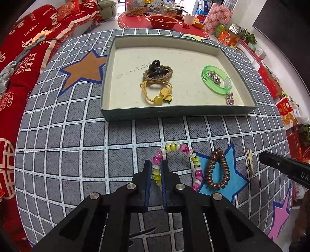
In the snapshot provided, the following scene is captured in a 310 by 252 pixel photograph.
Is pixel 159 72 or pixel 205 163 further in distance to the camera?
pixel 159 72

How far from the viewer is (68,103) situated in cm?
16.6

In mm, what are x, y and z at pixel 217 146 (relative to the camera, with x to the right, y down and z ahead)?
(98, 22, 173)

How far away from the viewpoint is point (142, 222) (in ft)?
0.40

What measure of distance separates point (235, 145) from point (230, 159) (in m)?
0.03

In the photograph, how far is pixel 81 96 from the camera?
0.568 ft

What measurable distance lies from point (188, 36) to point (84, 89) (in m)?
0.38

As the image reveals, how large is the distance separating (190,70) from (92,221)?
10.77 inches

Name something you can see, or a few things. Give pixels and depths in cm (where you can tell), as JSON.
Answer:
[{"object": "copper spiral hair tie", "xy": [217, 168]}, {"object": "yellow hair tie", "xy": [157, 93]}, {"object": "red bowl", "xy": [164, 20]}, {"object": "green bangle", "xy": [216, 80]}, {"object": "green-walled tray", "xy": [174, 114], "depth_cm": 17.2}]

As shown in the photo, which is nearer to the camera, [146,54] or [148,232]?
[148,232]

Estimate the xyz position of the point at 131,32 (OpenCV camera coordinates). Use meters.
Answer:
(-0.080, -0.314, 0.272)

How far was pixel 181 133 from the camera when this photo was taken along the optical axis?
0.566 feet

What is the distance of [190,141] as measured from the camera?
0.17 m

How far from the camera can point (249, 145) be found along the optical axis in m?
0.18

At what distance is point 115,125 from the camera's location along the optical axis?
165 mm

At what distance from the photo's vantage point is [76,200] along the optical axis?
0.389ft

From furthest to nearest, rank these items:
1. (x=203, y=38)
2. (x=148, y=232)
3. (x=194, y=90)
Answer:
(x=203, y=38), (x=194, y=90), (x=148, y=232)

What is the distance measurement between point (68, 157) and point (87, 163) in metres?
0.04
